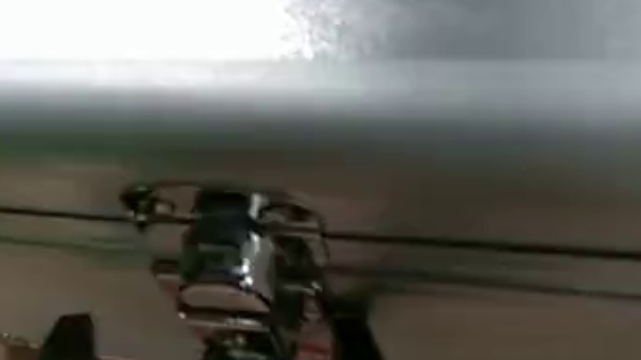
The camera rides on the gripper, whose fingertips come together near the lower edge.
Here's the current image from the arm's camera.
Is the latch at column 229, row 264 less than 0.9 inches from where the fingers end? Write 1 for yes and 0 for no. 0
